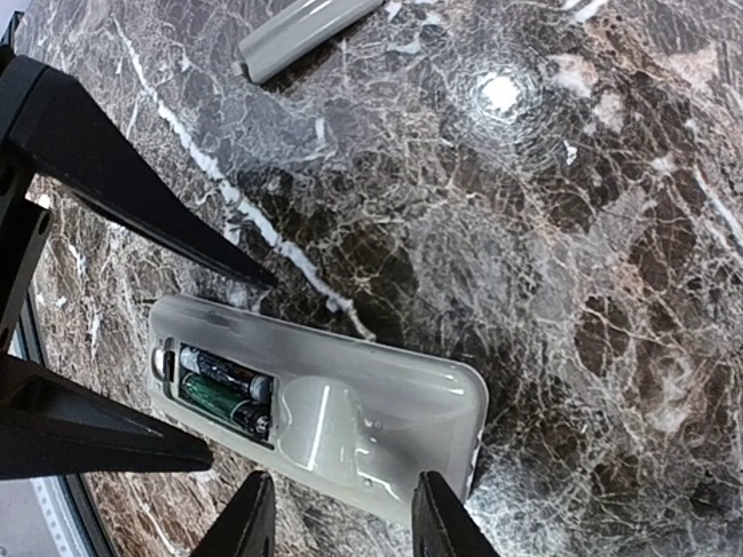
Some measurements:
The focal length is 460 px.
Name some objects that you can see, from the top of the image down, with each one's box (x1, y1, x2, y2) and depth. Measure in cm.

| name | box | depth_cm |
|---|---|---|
| gray plastic case | [148, 295, 488, 526] | 10.8 |
| black battery | [179, 345, 273, 403] | 13.2 |
| green battery | [179, 373, 270, 439] | 13.6 |

